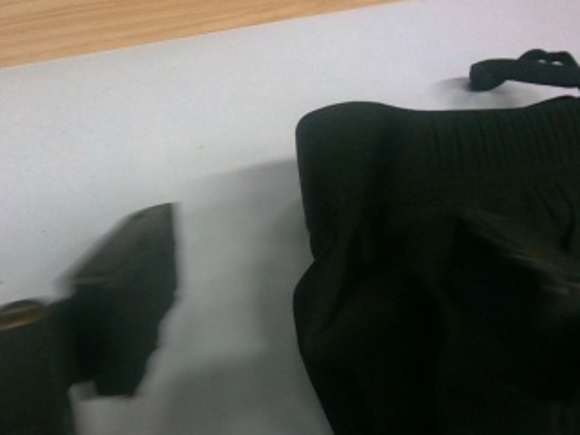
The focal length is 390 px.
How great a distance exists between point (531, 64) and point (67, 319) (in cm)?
18.1

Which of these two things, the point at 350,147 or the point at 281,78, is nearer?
the point at 350,147

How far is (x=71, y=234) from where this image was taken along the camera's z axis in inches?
4.69

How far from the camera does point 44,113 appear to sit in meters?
0.140

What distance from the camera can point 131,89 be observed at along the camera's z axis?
15.0 cm

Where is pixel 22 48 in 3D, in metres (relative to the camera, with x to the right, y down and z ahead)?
(-0.127, -0.080, 0.181)

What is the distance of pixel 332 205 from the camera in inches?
4.03

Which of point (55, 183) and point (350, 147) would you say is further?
point (55, 183)

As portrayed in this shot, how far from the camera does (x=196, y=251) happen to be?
0.121 metres

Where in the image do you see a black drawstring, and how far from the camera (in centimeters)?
[528,69], 15.8 centimeters

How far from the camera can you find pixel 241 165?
0.454 feet

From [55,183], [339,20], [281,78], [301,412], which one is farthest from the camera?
[339,20]

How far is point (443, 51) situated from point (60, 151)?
0.166 meters

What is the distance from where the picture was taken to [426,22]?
0.627 feet

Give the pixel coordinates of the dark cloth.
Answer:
(454, 225)

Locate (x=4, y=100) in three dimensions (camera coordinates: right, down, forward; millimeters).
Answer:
(-106, -43, 141)

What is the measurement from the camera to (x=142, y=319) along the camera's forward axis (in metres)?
0.072

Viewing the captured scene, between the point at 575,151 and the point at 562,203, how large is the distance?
18mm

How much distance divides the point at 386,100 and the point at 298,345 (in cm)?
10.6
